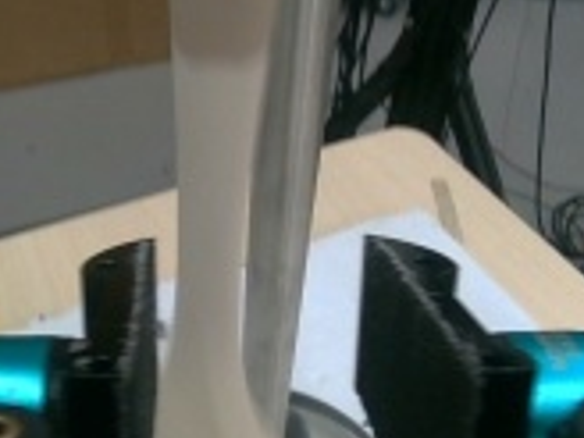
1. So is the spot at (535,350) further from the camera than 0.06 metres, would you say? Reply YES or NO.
YES
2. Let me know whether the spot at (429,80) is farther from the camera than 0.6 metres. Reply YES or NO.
YES
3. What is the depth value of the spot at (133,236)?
Depth: 0.51 metres.
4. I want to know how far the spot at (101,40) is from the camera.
1.80 metres from the camera.
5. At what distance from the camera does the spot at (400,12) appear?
Estimated at 2.16 metres.
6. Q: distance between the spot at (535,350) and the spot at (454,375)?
0.01 metres
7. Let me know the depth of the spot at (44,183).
It's roughly 1.51 metres from the lens.
